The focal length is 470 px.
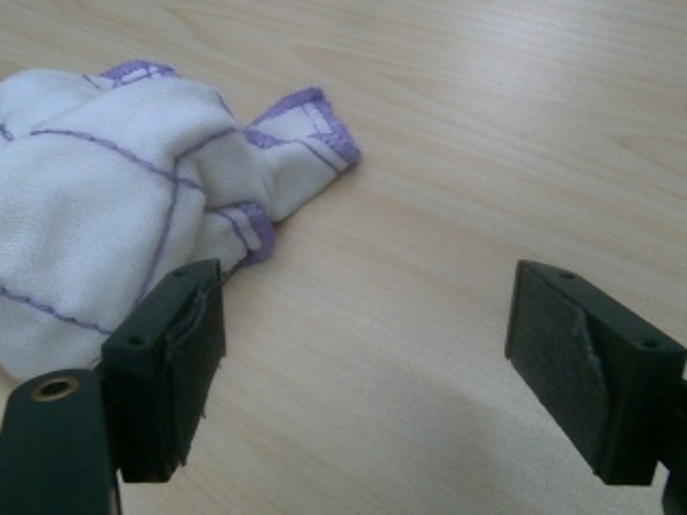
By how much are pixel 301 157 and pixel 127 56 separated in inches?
5.11

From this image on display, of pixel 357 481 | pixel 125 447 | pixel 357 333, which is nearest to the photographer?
pixel 125 447

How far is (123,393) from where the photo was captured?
64mm

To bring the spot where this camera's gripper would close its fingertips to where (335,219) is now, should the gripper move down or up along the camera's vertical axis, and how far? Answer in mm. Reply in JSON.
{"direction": "up", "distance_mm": 20}

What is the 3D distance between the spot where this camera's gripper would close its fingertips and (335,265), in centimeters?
4.9

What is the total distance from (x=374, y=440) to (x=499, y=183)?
3.99 inches

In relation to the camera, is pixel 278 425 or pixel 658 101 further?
pixel 658 101

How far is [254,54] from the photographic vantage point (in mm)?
225

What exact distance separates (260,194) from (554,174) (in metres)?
0.107

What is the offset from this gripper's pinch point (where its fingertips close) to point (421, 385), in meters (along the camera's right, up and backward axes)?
(0.019, -0.031, -0.025)

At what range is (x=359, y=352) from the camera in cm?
14.5

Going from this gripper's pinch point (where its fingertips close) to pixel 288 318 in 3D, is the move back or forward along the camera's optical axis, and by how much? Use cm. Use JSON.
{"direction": "forward", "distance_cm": 4.0}

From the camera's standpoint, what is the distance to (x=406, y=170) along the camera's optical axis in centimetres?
18.0

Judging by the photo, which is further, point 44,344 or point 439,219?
point 439,219

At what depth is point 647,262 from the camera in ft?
0.499

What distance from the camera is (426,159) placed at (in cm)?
18.2

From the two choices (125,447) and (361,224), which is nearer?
(125,447)

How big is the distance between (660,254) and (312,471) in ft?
0.419

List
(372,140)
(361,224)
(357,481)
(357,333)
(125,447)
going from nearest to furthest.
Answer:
(125,447) < (357,481) < (357,333) < (361,224) < (372,140)

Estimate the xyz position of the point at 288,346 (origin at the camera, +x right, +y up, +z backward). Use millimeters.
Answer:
(-17, -28, -147)

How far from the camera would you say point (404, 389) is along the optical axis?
0.451 feet

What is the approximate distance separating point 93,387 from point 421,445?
9.4cm

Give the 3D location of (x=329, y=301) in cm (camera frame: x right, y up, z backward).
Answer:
(-0.5, -1.5, -15.4)

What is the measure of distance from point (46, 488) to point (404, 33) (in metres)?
0.227

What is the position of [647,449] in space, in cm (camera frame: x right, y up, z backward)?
(4.5, -2.8, -7.0)

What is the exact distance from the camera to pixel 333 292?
0.511 feet

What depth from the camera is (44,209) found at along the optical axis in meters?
0.127
